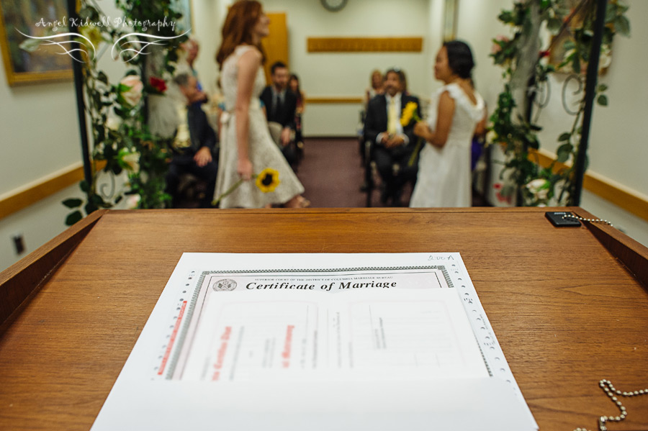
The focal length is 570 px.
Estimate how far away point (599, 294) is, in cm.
116.0
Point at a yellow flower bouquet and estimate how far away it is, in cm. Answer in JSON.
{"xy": [259, 181], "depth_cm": 273.4}
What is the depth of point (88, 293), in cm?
116.9
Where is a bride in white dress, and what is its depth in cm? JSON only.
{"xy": [448, 132], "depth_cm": 325.3}
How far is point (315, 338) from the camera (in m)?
1.033
